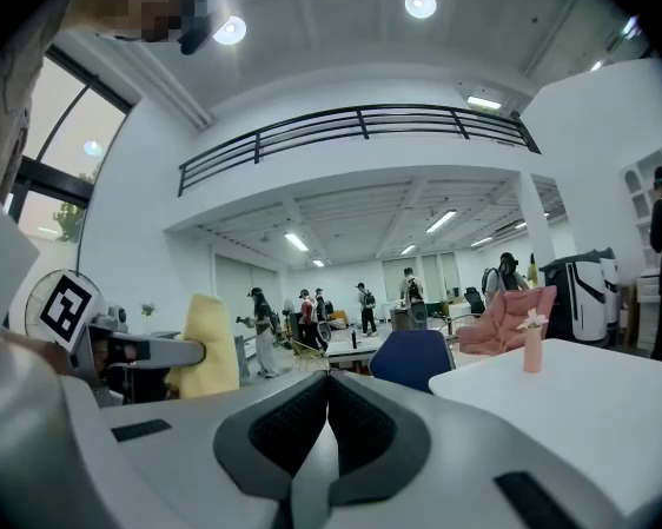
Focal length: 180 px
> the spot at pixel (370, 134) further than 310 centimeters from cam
no
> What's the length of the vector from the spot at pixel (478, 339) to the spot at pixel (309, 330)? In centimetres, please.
356 centimeters
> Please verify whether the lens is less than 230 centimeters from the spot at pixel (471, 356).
yes
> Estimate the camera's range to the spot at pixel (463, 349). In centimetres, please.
115 centimeters
